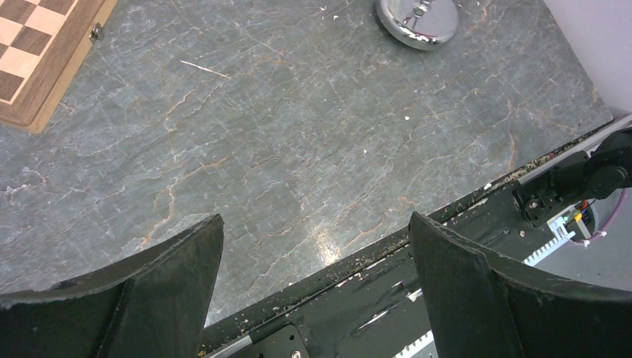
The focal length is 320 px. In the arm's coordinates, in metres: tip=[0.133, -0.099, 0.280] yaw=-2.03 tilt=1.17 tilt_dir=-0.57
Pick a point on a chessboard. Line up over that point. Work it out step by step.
Chessboard: at (47, 26)
Going straight down, the gripper lands at: (262, 252)
Error right in the image: about -0.265 m
Error up in the image: about 0.255 m
Image right, in the arm's axes = (cos(yaw), sin(yaw)) = (cos(-2.03), sin(-2.03)) = (-0.443, -0.896)
Image up, in the arm's axes = (-sin(yaw), cos(yaw)) = (0.896, -0.443)
Move = error right * image right + error up * image up = -0.265 * (-0.443, -0.896) + 0.255 * (0.896, -0.443) = (0.346, 0.124) m
Target = tip + move = (0.133, -0.099) + (0.346, 0.124) = (0.479, 0.025) m
Distance to move = sqrt(0.346^2 + 0.124^2) = 0.368 m
Lined up before the move (within 0.02 m)? 0.368 >= 0.02, so no
